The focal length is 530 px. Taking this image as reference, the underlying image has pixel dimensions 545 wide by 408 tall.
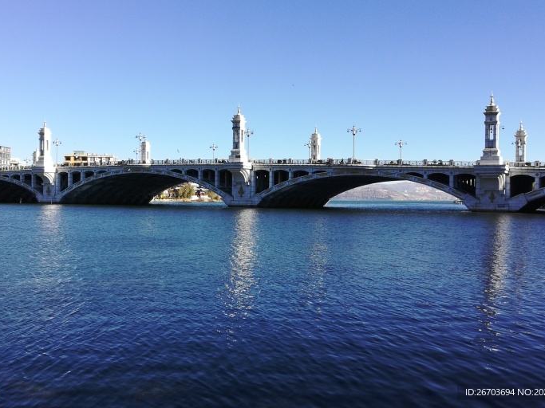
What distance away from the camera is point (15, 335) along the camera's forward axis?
1666cm

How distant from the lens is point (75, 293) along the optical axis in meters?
23.2

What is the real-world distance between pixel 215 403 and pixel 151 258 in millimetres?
24062

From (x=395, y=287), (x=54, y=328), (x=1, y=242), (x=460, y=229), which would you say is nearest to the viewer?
(x=54, y=328)

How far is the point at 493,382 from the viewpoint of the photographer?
1391cm

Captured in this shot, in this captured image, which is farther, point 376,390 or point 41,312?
point 41,312

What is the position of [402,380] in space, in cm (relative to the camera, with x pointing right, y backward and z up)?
(329, -1373, -450)

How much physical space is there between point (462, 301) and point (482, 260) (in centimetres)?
1444

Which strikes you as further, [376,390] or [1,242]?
[1,242]

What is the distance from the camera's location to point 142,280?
1044 inches

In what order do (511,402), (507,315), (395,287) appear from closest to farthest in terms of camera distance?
(511,402) → (507,315) → (395,287)

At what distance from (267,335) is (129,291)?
911cm

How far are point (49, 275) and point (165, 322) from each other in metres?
12.3

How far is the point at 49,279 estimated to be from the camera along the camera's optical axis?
87.3ft

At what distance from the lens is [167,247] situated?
41.8 metres

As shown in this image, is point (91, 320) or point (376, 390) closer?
point (376, 390)

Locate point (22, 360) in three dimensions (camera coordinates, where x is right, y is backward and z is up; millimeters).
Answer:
(-6946, -14322, -4366)

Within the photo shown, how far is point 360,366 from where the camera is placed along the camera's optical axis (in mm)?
14618

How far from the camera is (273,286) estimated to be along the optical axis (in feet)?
84.8

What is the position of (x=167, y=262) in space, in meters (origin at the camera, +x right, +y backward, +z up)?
(-6.64, -33.26, -3.73)

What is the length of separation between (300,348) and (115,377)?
5564mm

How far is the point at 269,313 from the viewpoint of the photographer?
2036 cm

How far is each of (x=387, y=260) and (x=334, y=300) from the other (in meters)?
13.9
